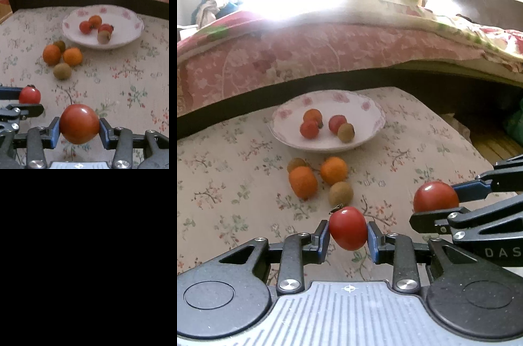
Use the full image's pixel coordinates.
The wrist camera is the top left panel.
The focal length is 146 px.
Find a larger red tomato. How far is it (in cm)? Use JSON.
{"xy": [79, 123], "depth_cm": 12.6}
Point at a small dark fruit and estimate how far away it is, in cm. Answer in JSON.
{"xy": [60, 45], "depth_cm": 27.6}
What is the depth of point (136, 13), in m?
0.354
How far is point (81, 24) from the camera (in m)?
0.297
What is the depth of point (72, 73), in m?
0.253
